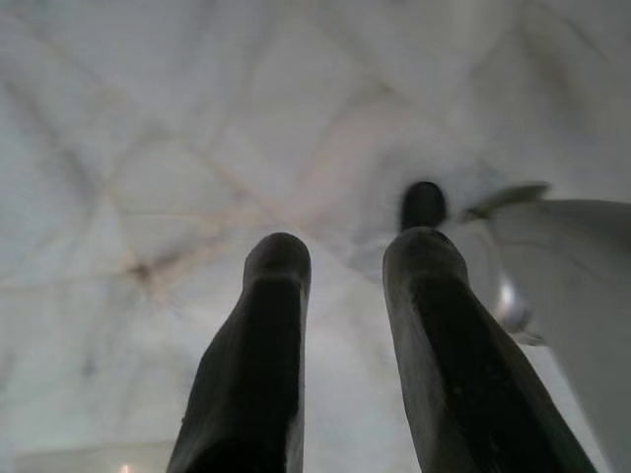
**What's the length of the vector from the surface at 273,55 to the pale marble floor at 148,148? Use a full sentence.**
The direct distance between the surface at 273,55 and the pale marble floor at 148,148 works out to 0.237 metres.

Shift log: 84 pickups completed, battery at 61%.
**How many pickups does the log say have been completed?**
The log says 84 pickups have been completed.

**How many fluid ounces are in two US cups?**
There are 16 US fluid ounces in two US cups.

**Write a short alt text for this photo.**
Dark gripper fingers above pale, veined marble

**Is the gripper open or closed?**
Open

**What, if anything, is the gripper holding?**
The gripper isn't holding anything between its fingers.

